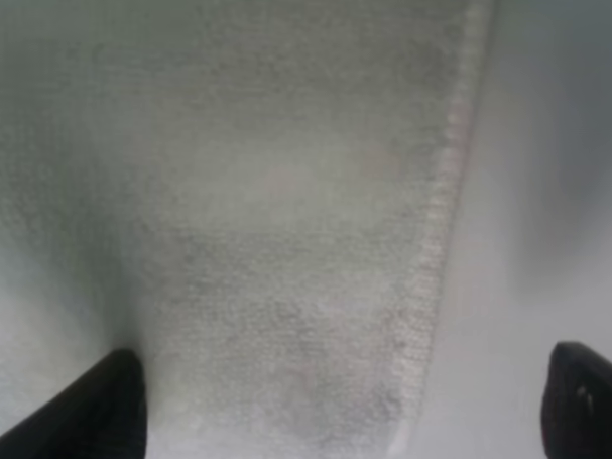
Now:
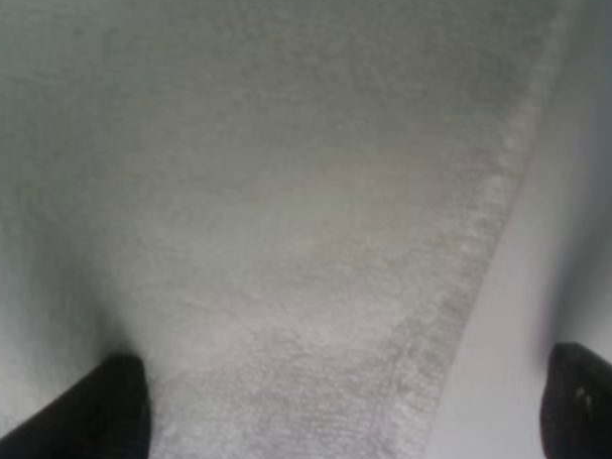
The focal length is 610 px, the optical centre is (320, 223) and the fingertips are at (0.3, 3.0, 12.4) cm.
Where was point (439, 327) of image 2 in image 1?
[421, 286]
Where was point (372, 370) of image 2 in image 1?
[370, 335]
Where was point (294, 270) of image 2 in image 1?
[284, 244]
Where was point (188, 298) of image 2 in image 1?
[193, 276]
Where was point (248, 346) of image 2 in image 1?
[255, 321]
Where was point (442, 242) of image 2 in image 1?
[409, 212]
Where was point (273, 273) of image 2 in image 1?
[266, 247]
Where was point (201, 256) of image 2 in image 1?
[201, 235]
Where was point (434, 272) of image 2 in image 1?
[407, 240]
